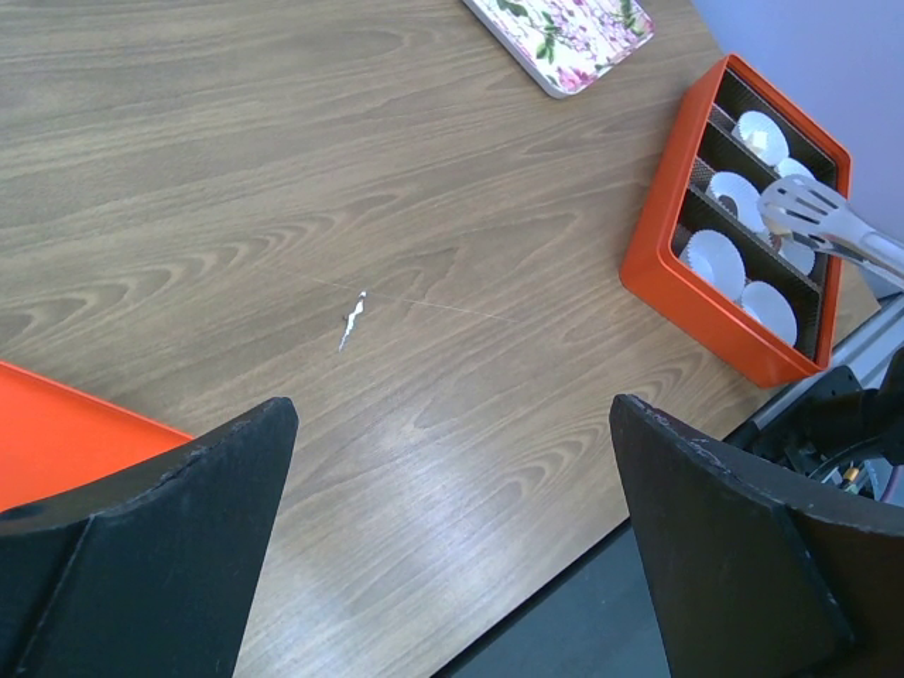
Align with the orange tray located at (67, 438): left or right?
left

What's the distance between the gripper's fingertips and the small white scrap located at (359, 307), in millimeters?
255mm

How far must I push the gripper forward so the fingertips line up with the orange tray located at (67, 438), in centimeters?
6.7cm

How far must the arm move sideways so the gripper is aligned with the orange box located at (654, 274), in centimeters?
right: 17.3cm

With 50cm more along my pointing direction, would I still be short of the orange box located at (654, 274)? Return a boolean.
false

